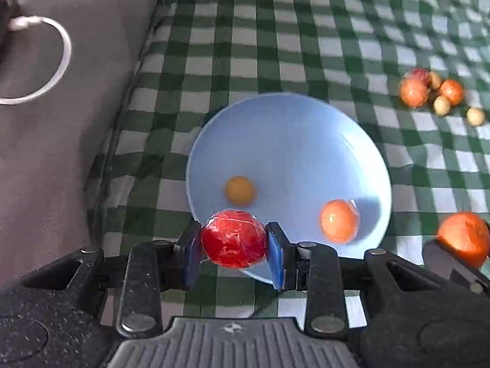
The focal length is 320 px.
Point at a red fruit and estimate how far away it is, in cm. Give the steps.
Position in the image: (233, 238)
Edges: (230, 267), (237, 210)
Apparent size = sqrt((237 - 230)**2 + (267 - 210)**2) = 57 px
Actual size ~ 2.5 cm
Depth = focal length * actual size / apparent size = 320 * 2.5 / 57 = 14.0 cm
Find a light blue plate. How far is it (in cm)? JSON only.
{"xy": [303, 152], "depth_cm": 32.4}
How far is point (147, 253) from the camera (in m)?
0.091
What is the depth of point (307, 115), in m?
0.335
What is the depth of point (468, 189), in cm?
31.8
